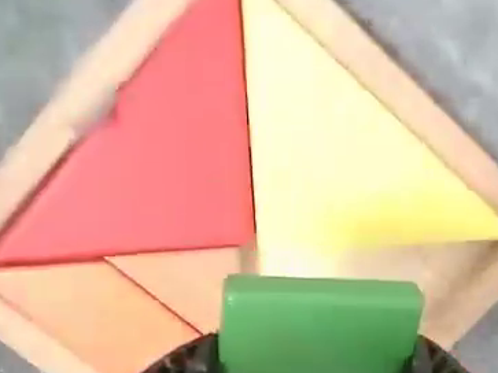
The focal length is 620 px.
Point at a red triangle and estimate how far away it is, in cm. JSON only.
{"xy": [154, 161], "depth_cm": 15.7}
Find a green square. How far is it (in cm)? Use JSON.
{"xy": [316, 364], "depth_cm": 12.2}
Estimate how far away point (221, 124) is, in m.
0.156
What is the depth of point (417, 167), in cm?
16.2
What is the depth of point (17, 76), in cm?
15.9
